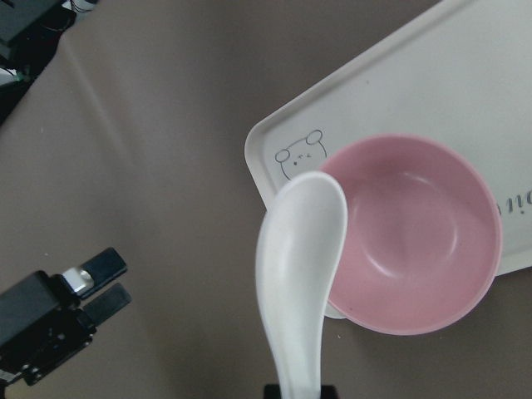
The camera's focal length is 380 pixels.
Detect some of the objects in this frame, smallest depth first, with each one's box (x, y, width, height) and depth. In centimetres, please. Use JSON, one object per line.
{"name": "pink bowl", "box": [321, 135, 181, 200], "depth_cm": 29.5}
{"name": "white tray", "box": [245, 0, 287, 274], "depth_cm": 31.8}

